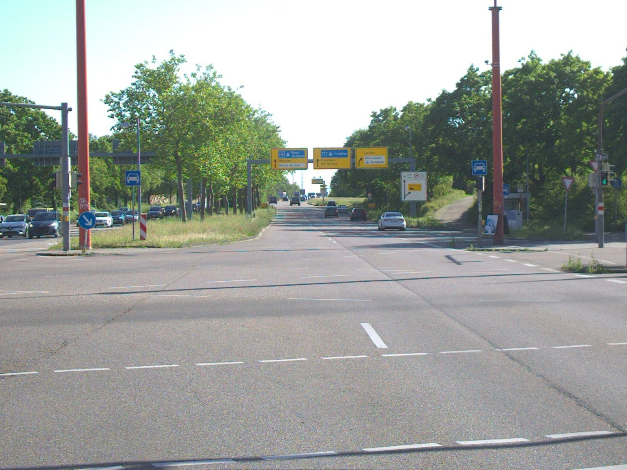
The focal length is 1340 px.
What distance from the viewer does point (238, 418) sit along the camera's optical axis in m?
10.2

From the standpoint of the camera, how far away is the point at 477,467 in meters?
7.97

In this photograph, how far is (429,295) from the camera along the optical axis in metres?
23.5

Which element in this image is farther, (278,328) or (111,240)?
(111,240)

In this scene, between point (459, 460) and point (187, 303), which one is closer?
point (459, 460)

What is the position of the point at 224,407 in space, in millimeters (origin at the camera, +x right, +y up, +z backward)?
(-695, -1341, -10506)

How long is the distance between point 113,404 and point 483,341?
20.2 ft

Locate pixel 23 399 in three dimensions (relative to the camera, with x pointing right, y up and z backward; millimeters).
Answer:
(-2406, -1360, -11132)

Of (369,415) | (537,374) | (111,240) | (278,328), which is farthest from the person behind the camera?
(111,240)

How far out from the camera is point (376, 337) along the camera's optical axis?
1623 cm

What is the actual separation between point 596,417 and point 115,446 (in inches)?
148

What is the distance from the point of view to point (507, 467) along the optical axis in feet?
26.6

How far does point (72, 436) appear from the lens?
9297mm

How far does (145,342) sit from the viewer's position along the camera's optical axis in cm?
1542

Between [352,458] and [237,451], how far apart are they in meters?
0.79

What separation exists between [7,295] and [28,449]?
1498 centimetres

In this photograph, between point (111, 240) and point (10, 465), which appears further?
point (111, 240)

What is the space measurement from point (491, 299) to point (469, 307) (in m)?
1.58

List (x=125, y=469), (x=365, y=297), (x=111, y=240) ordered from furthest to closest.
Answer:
(x=111, y=240) > (x=365, y=297) > (x=125, y=469)

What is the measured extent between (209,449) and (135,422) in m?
1.38

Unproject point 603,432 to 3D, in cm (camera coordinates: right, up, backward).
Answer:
(204, -139, -951)

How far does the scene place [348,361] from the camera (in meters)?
13.8

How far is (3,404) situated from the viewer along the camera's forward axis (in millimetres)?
10861
